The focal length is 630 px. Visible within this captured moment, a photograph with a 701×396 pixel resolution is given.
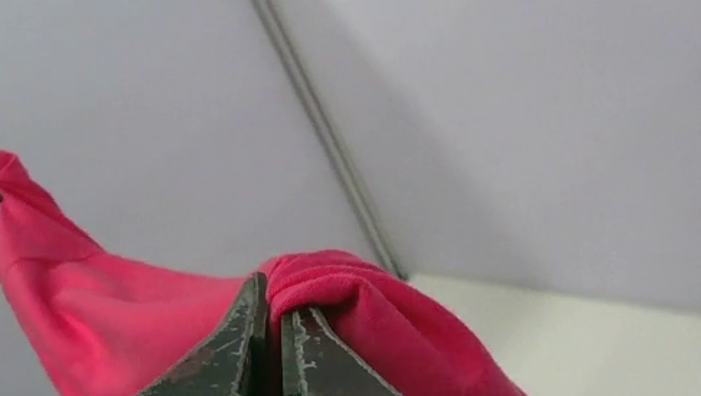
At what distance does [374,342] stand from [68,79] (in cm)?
87.8

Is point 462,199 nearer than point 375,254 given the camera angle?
Yes

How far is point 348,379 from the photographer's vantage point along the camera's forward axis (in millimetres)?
86

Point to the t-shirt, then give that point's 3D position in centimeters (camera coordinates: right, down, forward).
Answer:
(361, 294), at (0.2, 2.0, 12.9)

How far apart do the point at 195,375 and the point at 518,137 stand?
85.8 cm

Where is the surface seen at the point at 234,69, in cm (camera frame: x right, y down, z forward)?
(-19.9, -21.8, 104.9)

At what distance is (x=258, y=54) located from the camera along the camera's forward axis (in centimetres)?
108.1

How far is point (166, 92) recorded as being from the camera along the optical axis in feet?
3.18

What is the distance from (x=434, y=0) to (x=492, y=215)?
1.158 feet

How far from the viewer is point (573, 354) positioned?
2.885 ft

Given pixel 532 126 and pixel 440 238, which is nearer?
pixel 532 126

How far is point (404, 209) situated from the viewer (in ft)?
3.81

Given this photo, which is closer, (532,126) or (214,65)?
(532,126)

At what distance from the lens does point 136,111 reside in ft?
3.08

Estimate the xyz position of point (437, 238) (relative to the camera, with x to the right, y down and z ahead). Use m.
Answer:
(0.154, 0.073, 1.143)

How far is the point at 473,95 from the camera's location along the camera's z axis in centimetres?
90.6

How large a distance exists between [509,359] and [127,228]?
1.969ft

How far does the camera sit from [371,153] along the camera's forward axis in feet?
3.71
